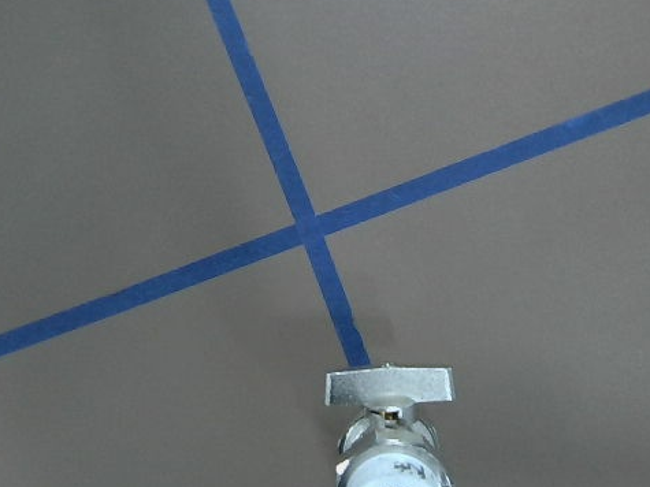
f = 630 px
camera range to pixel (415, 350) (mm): 288
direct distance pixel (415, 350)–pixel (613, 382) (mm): 90
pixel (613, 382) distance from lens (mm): 281
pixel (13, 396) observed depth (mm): 303
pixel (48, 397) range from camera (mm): 302
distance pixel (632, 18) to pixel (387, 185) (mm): 129
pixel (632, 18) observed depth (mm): 275
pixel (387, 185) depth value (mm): 287
